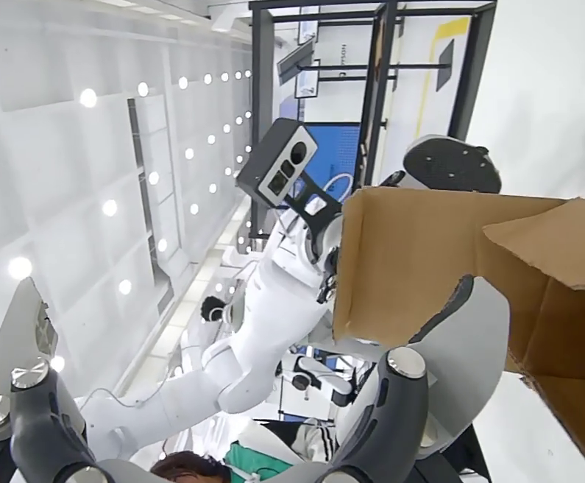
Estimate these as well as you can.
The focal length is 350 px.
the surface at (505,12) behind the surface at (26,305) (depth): 30.0 centimetres.
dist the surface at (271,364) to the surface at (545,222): 42.8 centimetres.
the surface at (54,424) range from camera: 5.9 centimetres.
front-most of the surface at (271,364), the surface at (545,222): The surface at (545,222).
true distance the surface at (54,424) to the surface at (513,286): 18.7 centimetres.
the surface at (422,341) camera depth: 8.5 centimetres.
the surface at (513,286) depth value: 17.7 centimetres.
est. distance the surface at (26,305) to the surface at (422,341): 10.6 centimetres.
